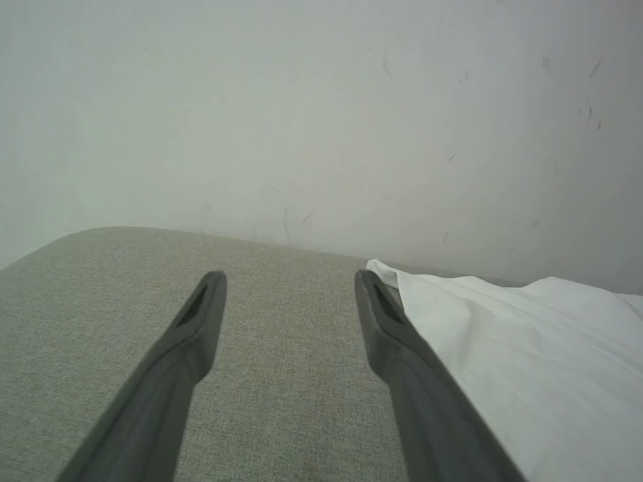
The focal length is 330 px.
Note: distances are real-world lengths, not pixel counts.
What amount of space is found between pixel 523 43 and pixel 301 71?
273 millimetres

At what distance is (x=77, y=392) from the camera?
0.200m

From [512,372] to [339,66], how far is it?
0.385m

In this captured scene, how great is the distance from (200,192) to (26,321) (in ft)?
1.017

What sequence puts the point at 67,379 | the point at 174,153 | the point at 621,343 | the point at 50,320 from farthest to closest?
1. the point at 174,153
2. the point at 621,343
3. the point at 50,320
4. the point at 67,379

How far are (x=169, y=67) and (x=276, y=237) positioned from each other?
295 mm

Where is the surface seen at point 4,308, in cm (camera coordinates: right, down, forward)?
(-27.7, 6.0, 26.7)

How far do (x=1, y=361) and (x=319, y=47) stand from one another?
0.449 metres

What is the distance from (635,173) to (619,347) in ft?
1.003

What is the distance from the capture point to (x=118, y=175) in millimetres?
518

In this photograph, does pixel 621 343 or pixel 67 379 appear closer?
pixel 67 379

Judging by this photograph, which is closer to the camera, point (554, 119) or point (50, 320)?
point (50, 320)

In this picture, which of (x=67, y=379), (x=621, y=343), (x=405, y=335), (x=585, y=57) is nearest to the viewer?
(x=405, y=335)

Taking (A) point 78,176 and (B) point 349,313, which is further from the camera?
(A) point 78,176

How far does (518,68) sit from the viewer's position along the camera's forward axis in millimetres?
411

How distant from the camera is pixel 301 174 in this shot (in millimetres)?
497

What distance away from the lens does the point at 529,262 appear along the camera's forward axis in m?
0.537

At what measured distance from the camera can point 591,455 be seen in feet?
0.659

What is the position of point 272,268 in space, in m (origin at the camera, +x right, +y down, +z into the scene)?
(-0.056, 0.030, 0.369)

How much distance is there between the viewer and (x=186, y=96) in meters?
0.453

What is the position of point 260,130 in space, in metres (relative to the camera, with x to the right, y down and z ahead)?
(-0.090, -0.160, 0.470)

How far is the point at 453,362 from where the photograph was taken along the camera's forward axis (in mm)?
256

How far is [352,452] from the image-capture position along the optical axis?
18.7cm
